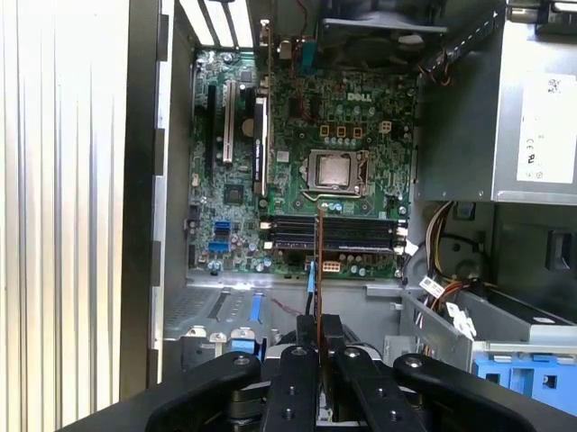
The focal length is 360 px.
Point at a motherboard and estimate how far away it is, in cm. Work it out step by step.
Location: (329, 148)
Opposite edges: (191, 161), (410, 173)
Size in pixels = √((410 − 191)² + (173 − 161)²) = 219 px
Real size ≈ 24.5 cm
Depth = focal length × real size ÷ size in pixels = 360 × 24.5 ÷ 219 = 40.3 cm
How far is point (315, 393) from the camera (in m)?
0.09
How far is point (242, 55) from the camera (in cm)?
38.7
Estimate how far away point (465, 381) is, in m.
0.10
